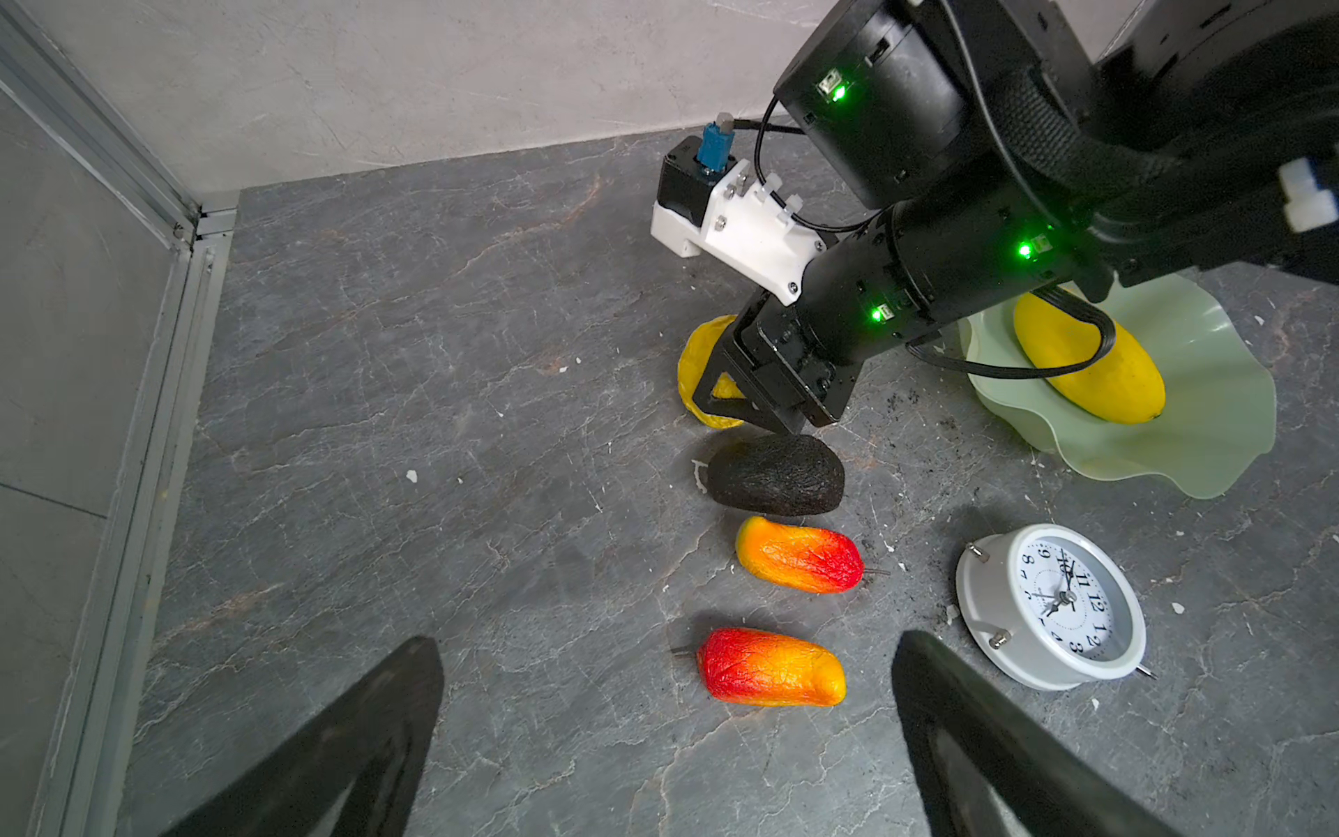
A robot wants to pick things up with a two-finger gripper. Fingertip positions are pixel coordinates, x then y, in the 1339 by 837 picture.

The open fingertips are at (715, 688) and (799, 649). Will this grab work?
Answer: No

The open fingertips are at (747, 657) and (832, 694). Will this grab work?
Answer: No

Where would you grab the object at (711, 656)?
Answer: [[762, 730], [765, 615]]

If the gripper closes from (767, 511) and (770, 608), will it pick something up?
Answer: Yes

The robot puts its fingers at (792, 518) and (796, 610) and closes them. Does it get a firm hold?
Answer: Yes

